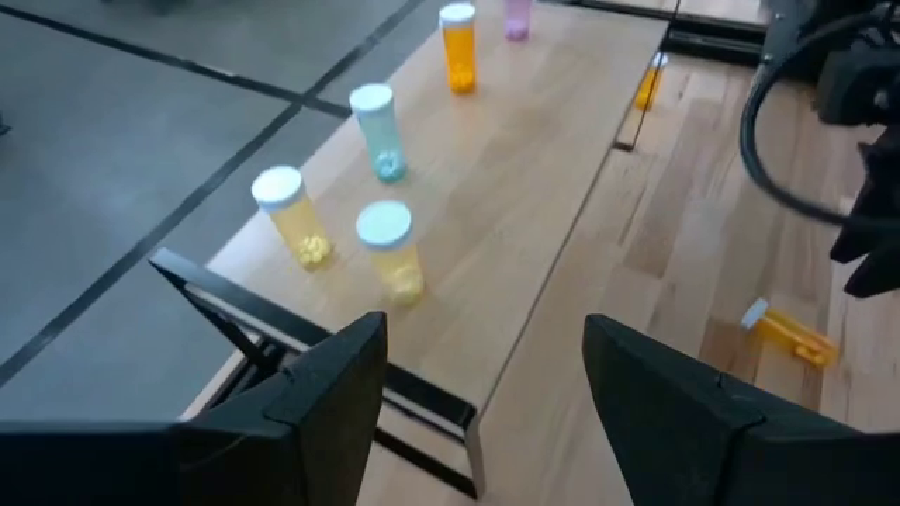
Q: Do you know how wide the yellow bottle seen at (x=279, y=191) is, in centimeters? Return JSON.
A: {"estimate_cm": 2.2}
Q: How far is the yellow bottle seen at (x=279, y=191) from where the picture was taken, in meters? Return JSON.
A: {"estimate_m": 0.232}
